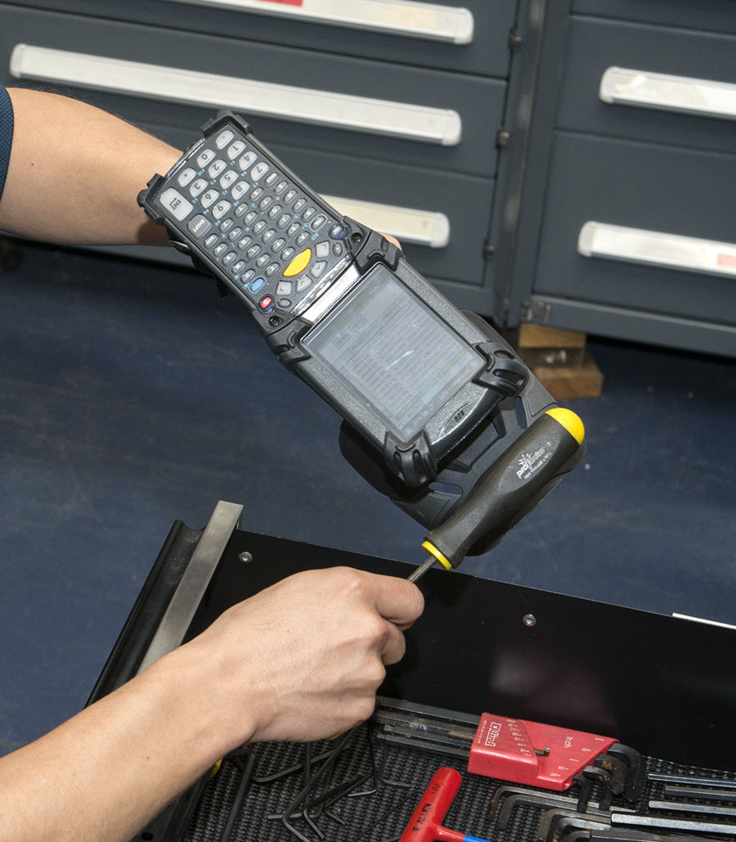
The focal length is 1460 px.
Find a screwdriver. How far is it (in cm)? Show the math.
Position in the image: (507, 488)
Edge pixels: (410, 580), (578, 418)
Size in pixels = sqrt((578 - 410)^2 + (580 - 418)^2) = 233 px
Actual size ≈ 12.3 cm
Distance from the camera = focal length * actual size / size in pixels = 1460 * 12.3 / 233 = 77.1 cm
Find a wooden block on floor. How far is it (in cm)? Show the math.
Position in the image: (564, 371)
Edge pixels: (519, 353), (602, 386)
Size in pixels = sqrt((602 - 519)^2 + (386 - 353)^2) = 89 px
Actual size ≈ 8.6 cm
Distance from the camera = focal length * actual size / size in pixels = 1460 * 8.6 / 89 = 141.1 cm
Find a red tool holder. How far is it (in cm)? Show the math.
Position in the image: (533, 752)
Edge pixels: (471, 749), (616, 742)
Size in pixels = sqrt((616 - 471)^2 + (749 - 742)^2) = 145 px
Actual size ≈ 7.6 cm
Distance from the camera = focal length * actual size / size in pixels = 1460 * 7.6 / 145 = 76.5 cm
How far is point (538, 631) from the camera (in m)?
0.77
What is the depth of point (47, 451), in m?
1.32
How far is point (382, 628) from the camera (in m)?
0.73
